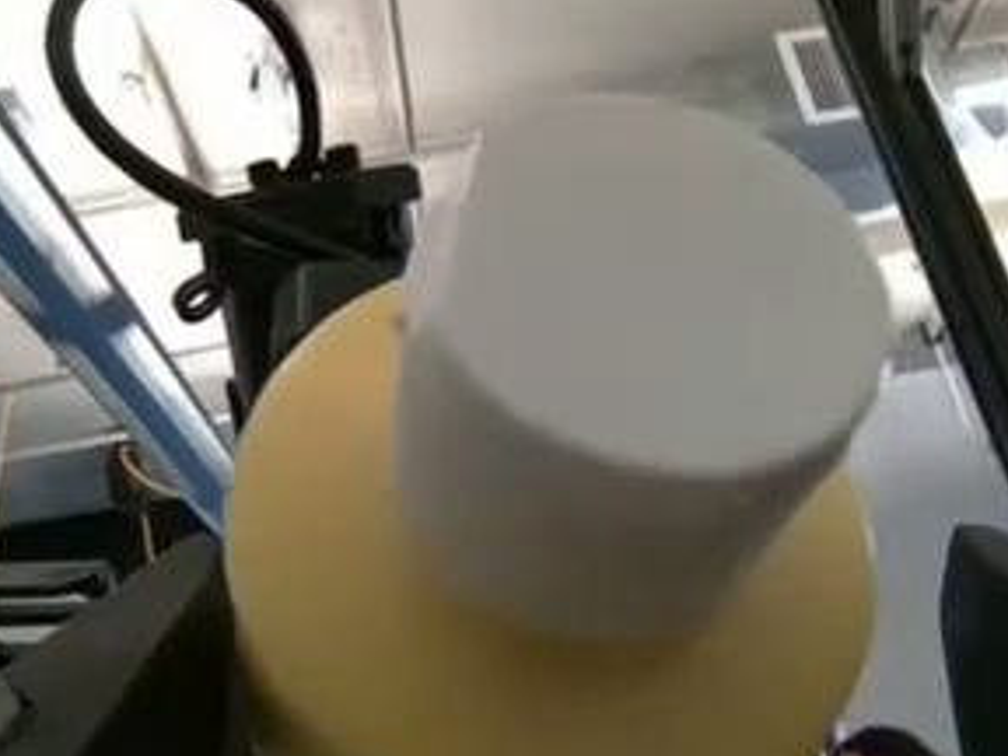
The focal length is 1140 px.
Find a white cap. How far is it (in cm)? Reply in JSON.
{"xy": [649, 320], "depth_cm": 5.9}
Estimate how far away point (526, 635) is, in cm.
7.4
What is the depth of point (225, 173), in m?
2.728
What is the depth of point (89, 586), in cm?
22.5
